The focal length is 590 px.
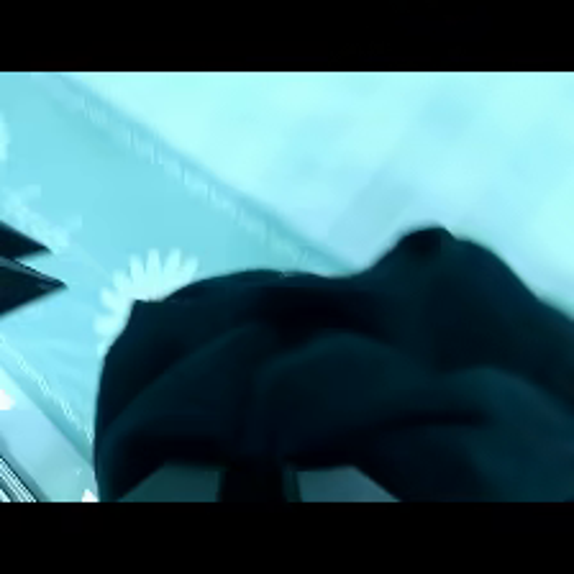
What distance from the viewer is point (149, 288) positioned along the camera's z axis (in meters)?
0.505

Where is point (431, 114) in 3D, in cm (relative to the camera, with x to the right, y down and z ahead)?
(13.6, -15.3, 43.8)

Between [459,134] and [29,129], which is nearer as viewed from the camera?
[459,134]

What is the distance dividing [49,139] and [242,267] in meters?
0.254

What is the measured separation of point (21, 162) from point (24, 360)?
19.9 centimetres

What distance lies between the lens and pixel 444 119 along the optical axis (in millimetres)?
434

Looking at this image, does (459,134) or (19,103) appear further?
(19,103)

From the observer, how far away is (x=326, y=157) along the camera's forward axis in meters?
0.463

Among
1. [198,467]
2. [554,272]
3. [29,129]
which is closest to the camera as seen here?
[198,467]

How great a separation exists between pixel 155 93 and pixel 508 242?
0.335 metres

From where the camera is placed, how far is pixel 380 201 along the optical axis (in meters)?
0.440

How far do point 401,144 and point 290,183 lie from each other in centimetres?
8.8

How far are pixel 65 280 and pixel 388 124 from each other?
1.025 ft

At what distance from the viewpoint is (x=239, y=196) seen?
486 mm

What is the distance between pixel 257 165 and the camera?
0.485m

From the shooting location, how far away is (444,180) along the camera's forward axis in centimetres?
42.5

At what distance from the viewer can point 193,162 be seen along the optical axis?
50.9cm

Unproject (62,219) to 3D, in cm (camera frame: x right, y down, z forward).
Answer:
(-17.6, -9.4, 55.4)

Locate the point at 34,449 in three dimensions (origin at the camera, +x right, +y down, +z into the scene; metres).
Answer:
(-0.192, 0.117, 0.526)

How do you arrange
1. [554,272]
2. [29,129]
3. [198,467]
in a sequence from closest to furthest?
1. [198,467]
2. [554,272]
3. [29,129]

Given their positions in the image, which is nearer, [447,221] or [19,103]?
[447,221]

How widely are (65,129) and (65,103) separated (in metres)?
0.028

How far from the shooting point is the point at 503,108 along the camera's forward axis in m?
0.420
